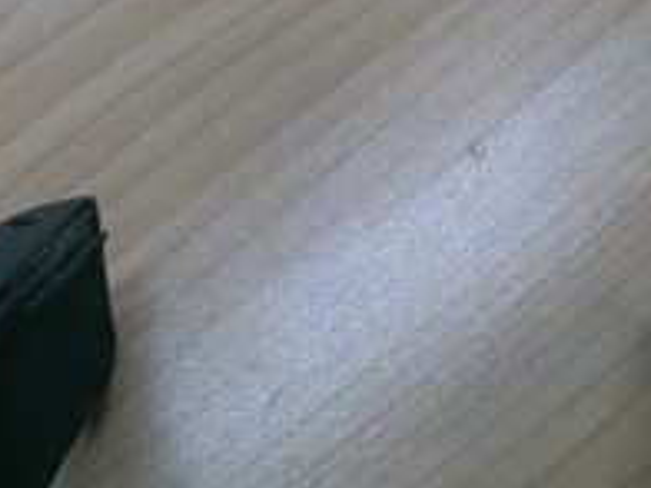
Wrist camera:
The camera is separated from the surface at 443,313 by 105 millimeters.
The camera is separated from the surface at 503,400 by 100 millimeters.
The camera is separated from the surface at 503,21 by 129 millimeters.
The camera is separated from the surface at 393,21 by 129 millimeters.
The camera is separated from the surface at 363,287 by 107 millimeters.
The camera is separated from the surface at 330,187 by 114 millimeters.
